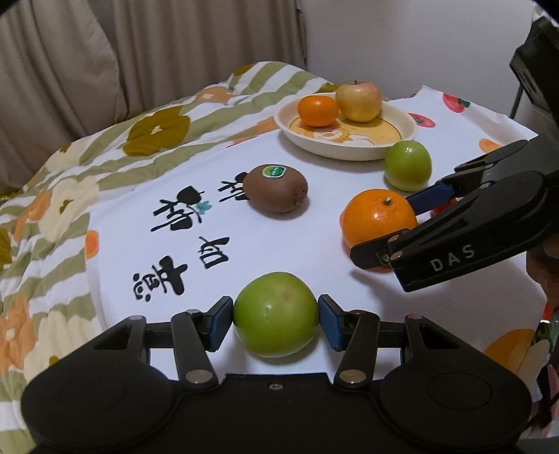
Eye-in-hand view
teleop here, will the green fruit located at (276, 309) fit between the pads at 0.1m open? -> Yes.
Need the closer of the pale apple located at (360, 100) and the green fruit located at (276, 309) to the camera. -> The green fruit.
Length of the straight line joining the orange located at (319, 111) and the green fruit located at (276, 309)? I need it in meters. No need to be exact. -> 0.29m.
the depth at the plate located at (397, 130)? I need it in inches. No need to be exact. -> 13in.
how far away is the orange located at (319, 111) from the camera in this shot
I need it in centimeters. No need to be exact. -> 32cm.
